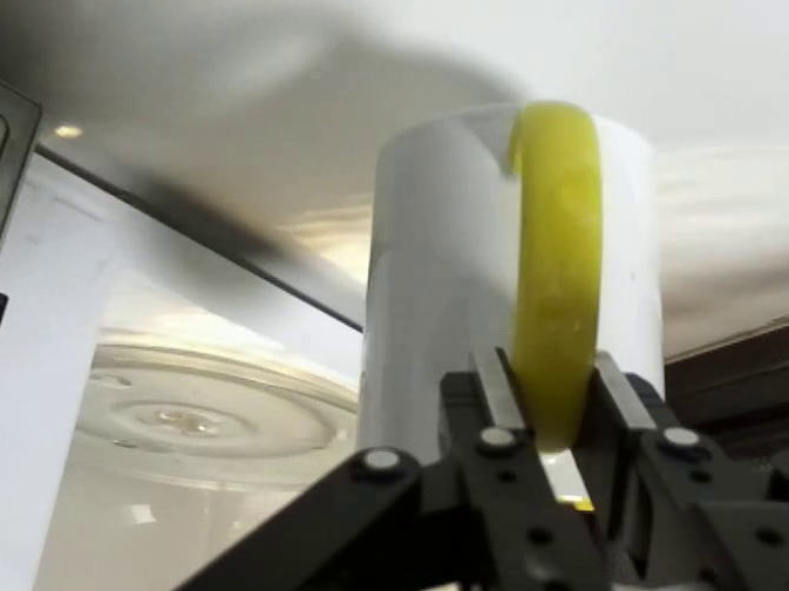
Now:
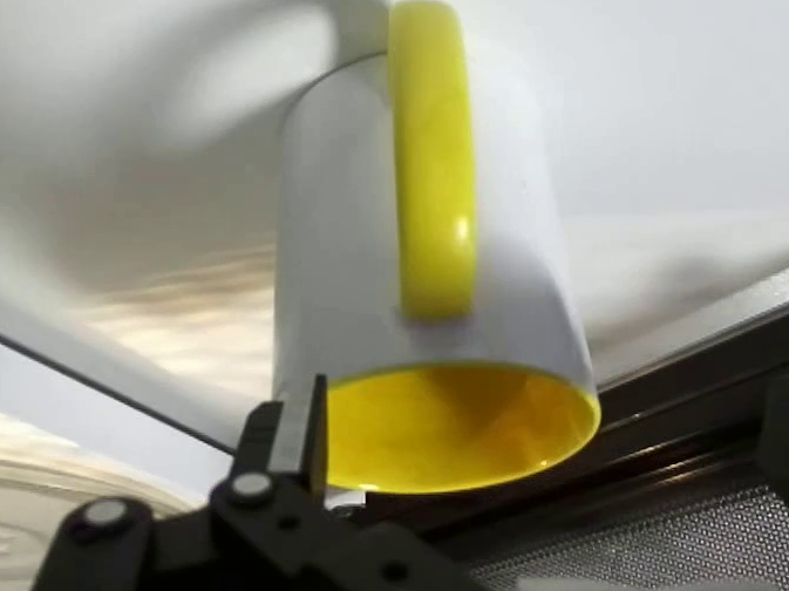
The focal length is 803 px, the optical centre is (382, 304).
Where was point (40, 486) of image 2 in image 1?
[250, 380]
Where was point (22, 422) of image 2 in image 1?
[238, 325]
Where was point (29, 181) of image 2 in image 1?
[251, 110]
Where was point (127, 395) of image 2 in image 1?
[323, 303]
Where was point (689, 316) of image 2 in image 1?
out of view
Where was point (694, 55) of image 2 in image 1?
out of view
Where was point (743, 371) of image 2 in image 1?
out of view
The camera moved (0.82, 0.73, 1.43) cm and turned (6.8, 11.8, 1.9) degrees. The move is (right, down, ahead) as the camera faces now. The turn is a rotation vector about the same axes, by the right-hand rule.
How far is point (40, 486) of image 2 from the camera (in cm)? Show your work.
Match in image 1: (250, 380)
Lens distortion: small
With the camera's turn undone = (250, 380) rotated by (-6.8, -11.8, -1.9) degrees = (71, 493)
Parallax in x = 71 - 40 = 31 px
Pixels from centre = 71 - 382 = -311 px
Depth = (focal length * move right - pixels from centre * move ahead) / parallax = (803 * 0.82 - (-311) * 1.43) / 31 = (658.46 - (-444.73)) / 31 = 1103.19 / 31 = 35.6 cm
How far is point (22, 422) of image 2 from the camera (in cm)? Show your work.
Match in image 1: (238, 325)
Lens distortion: small
With the camera's turn undone = (238, 325) rotated by (-6.8, -11.8, -1.9) degrees = (58, 434)
Parallax in x = 58 - 22 = 36 px
Pixels from centre = 58 - 382 = -324 px
Depth = (focal length * move right - pixels from centre * move ahead) / parallax = (803 * 0.82 - (-324) * 1.43) / 36 = (658.46 - (-463.32)) / 36 = 1121.78 / 36 = 31.2 cm
